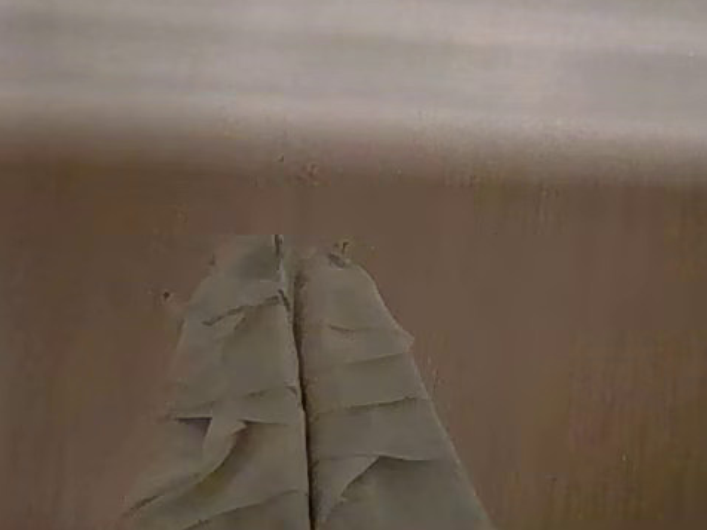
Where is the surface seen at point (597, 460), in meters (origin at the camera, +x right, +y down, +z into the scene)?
(0.132, 0.109, 0.554)

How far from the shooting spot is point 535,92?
0.421 metres

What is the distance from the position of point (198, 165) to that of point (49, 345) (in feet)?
0.363

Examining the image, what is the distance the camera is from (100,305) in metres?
0.445

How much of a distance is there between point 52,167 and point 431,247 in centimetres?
19.1

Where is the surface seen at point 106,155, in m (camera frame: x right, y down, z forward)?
(-0.113, -0.050, 0.432)

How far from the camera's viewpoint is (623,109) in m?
0.437

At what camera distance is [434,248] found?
495mm

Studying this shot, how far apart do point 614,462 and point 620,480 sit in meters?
0.012

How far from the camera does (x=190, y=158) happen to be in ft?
1.449

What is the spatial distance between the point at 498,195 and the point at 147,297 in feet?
0.599

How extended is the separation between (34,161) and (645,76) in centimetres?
26.7

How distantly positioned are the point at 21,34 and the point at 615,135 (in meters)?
0.253

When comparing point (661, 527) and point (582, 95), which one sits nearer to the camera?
point (582, 95)

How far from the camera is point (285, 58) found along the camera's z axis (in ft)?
1.259

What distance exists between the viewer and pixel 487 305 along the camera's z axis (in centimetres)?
51.1

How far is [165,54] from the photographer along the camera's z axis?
36.9cm

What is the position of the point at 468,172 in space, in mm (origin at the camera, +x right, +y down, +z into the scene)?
(55, -45, 493)

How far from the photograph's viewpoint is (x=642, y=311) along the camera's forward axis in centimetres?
54.2

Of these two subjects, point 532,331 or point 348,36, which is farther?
point 532,331
